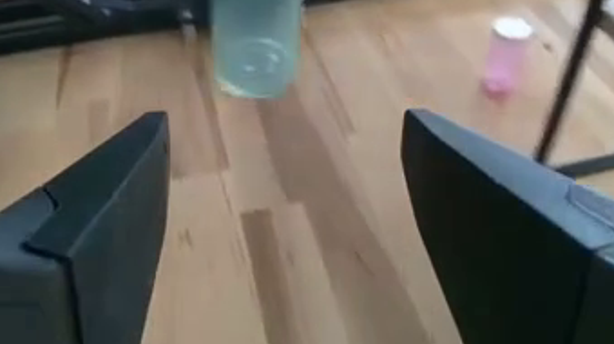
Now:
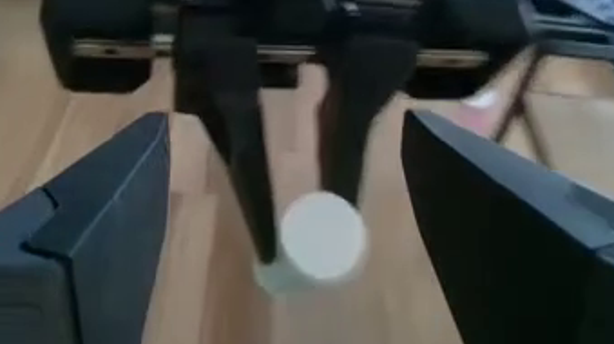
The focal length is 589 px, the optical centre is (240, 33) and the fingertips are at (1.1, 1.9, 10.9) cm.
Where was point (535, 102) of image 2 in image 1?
[613, 8]
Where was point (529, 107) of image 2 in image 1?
[609, 14]
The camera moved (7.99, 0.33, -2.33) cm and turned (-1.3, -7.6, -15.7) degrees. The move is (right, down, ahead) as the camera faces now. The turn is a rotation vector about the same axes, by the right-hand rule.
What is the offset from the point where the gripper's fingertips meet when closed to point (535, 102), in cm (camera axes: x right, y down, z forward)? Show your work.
Match in image 1: (613, 8)
Lens distortion: small
Without the rotation = (613, 8) rotated by (1.3, 7.6, 15.7) degrees = (726, 115)
Parallax in x = 726 - 535 = 191 px
Pixels from centre = 726 - 240 = 486 px
Depth = (focal length * move right - pixels from centre * move ahead) / parallax = (589 * 7.99 - 486 * (-2.33)) / 191 = (4706.11 - (-1132.38)) / 191 = 5838.49 / 191 = 30.6 cm
Right of the camera = (x - centre x) * depth / focal length = (535 - 240) * 30.6 / 589 = 15.3 cm
Down from the camera = (y - centre y) * depth / focal length = (102 - 33) * 30.6 / 589 = 3.6 cm
From the fingertips = (right, down, depth) - fingertips = (15.3, 3.6, 30.6) - (1.1, 1.9, 10.9) = (14.2, 1.7, 19.7) cm
Would closing now pinch that exact spot? no
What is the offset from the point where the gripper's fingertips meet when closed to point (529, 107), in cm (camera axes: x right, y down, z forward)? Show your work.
Match in image 1: (609, 14)
Lens distortion: small
Without the rotation = (609, 14) rotated by (1.3, 7.6, 15.7) degrees = (719, 120)
Parallax in x = 719 - 529 = 190 px
Pixels from centre = 719 - 240 = 479 px
Depth = (focal length * move right - pixels from centre * move ahead) / parallax = (589 * 7.99 - 479 * (-2.33)) / 190 = (4706.11 - (-1116.07)) / 190 = 5822.18 / 190 = 30.6 cm
Right of the camera = (x - centre x) * depth / focal length = (529 - 240) * 30.6 / 589 = 15.0 cm
Down from the camera = (y - centre y) * depth / focal length = (107 - 33) * 30.6 / 589 = 3.8 cm
From the fingertips = (right, down, depth) - fingertips = (15.0, 3.8, 30.6) - (1.1, 1.9, 10.9) = (13.9, 1.9, 19.7) cm
Would closing now pinch that exact spot? no
